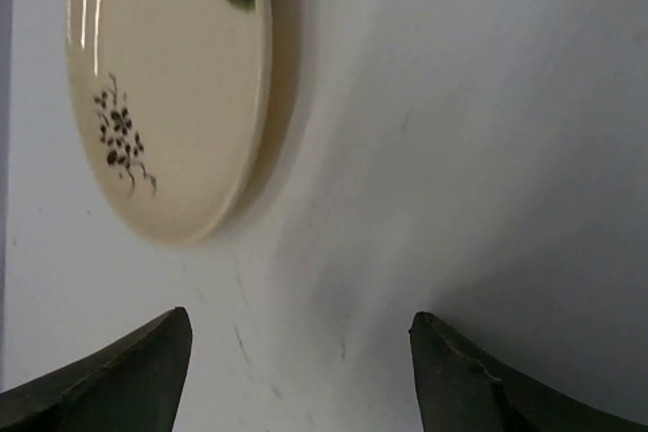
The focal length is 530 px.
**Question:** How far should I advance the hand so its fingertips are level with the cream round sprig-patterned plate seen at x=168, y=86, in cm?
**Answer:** 11.2 centimeters

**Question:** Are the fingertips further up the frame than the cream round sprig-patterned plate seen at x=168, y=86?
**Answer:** no

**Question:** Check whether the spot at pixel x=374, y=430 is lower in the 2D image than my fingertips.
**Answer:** yes

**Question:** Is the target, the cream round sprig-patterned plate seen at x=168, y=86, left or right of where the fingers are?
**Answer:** left

